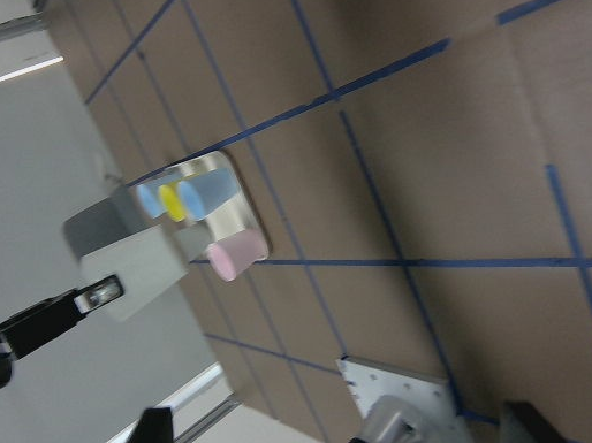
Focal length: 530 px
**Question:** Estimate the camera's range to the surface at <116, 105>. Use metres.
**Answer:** 1.250 m

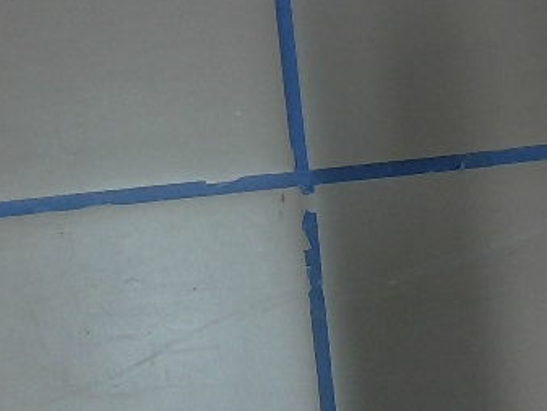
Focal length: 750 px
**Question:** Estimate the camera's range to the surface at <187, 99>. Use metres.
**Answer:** 0.482 m

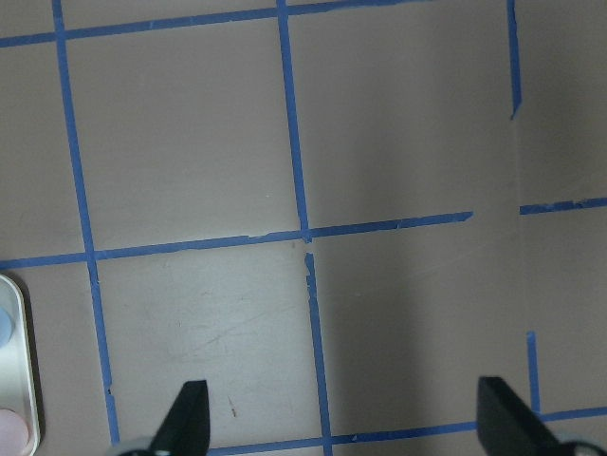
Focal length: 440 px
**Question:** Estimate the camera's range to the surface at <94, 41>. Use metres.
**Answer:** 0.469 m

